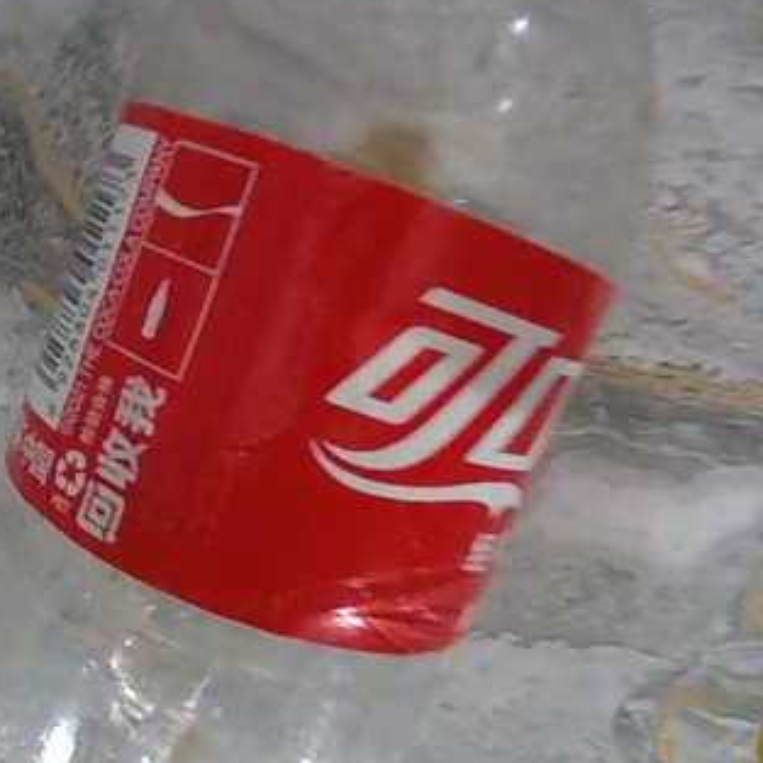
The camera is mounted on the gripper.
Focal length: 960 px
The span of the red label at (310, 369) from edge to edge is 2.1 inches.
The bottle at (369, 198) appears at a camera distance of 3.5 inches.
